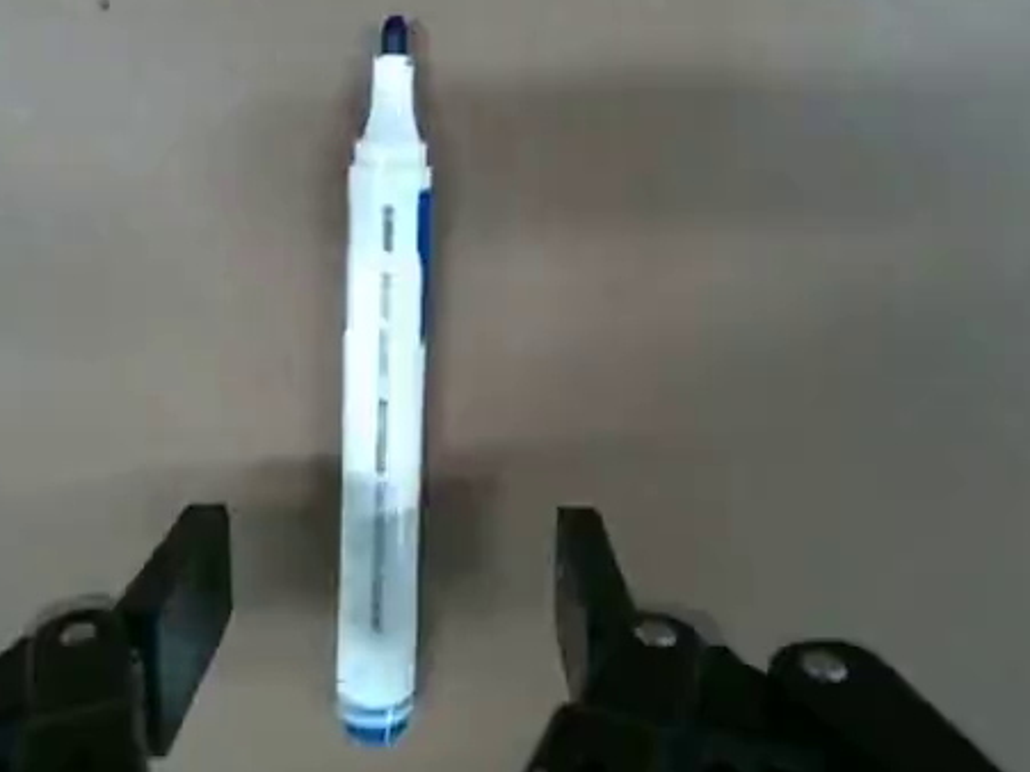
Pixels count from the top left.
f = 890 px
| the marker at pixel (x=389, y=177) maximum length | 0.138 m. |
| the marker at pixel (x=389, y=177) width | 0.014 m. |
